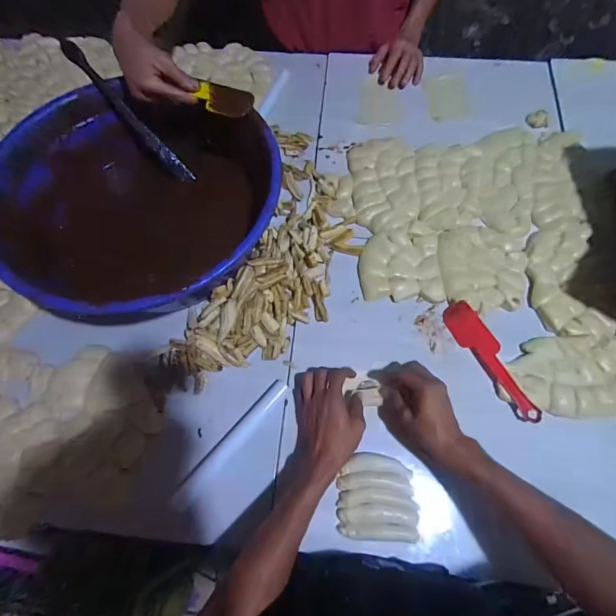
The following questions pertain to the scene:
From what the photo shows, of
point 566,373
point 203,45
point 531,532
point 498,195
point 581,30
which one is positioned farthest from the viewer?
point 581,30

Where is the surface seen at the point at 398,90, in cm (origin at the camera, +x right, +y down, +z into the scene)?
(20.0, -48.1, 77.3)

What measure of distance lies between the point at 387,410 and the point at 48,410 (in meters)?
0.492

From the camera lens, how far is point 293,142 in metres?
0.716

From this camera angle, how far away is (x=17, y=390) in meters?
0.517

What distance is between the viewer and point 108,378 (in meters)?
0.544

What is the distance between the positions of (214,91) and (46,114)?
0.284 m

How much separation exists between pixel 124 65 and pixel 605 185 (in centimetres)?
85.8

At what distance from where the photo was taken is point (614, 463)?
20.24 inches

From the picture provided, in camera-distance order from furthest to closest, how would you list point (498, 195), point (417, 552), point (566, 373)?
point (498, 195) > point (566, 373) > point (417, 552)

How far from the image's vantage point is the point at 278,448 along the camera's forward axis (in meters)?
0.509

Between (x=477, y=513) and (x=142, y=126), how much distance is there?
75.7 cm

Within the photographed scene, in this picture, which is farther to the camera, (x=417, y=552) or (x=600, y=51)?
(x=600, y=51)

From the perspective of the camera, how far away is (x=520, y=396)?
512mm

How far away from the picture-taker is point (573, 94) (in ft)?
2.849

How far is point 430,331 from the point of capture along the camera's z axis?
569 millimetres

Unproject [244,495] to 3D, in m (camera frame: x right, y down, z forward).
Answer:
(-0.089, 0.262, 0.487)

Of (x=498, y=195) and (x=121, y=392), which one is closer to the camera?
(x=121, y=392)

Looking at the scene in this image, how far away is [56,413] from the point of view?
1.666 feet

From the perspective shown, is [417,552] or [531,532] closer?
[531,532]

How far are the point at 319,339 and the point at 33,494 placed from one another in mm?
460

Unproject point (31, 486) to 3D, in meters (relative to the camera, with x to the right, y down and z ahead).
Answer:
(-0.382, 0.248, 0.484)

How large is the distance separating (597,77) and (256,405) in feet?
3.494
